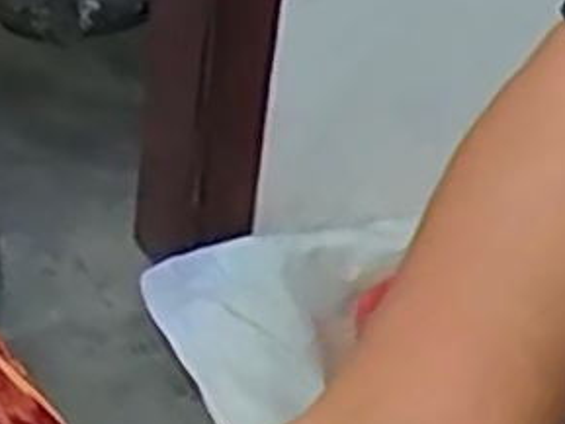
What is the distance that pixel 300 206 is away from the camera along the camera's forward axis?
1776mm

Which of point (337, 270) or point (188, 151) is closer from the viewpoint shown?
point (337, 270)

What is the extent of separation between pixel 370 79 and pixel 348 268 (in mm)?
260

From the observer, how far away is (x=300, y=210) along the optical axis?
1776mm

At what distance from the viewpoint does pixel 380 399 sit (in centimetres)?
25.5

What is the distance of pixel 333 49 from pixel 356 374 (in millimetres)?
1468

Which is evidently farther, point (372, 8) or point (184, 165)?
point (184, 165)

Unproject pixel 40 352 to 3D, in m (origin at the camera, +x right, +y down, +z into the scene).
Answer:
(-0.311, 0.181, 1.614)

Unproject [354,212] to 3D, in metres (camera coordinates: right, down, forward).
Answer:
(0.102, 0.000, 1.829)

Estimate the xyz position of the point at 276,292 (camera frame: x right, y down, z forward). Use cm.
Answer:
(-0.8, 10.6, 169.0)

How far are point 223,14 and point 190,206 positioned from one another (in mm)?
296

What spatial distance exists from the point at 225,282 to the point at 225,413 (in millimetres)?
196

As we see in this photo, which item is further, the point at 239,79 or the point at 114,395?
the point at 239,79

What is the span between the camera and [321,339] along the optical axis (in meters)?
1.670

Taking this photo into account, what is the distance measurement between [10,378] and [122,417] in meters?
1.171

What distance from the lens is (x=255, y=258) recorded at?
67.08 inches

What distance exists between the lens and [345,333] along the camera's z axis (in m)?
1.726

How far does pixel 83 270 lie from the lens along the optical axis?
1830mm

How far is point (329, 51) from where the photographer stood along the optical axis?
5.614 ft

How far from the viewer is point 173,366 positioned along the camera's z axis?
5.481 feet

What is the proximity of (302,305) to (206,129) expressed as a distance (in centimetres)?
33.7
